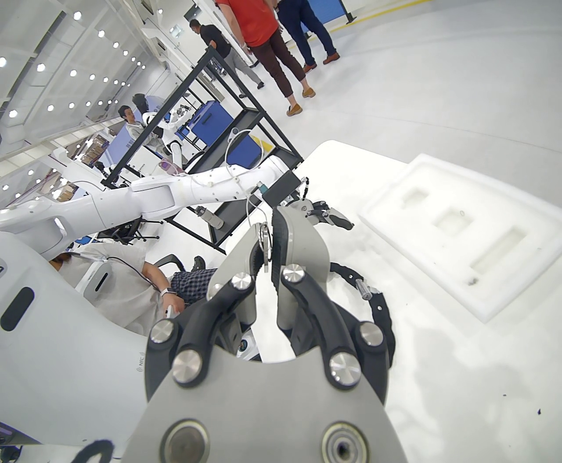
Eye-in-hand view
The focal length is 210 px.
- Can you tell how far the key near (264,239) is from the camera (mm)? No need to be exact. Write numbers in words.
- one hundred fourteen millimetres
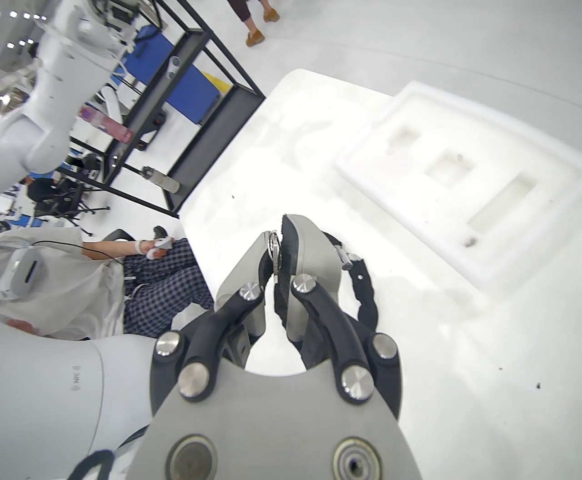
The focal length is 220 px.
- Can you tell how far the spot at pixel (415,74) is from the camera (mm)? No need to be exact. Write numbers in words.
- one thousand fifty-three millimetres
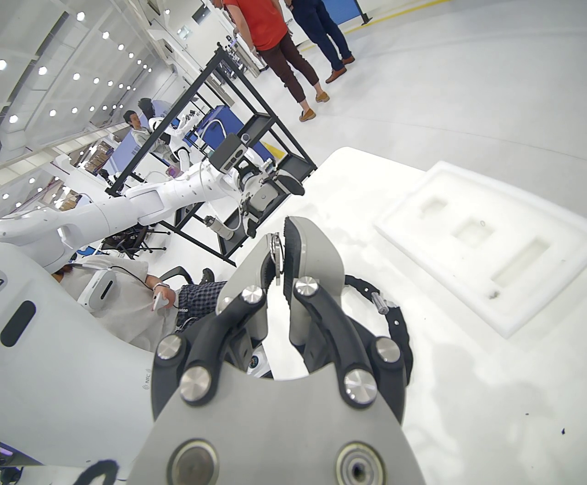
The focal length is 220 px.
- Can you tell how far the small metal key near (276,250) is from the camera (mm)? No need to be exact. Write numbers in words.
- one hundred thirteen millimetres
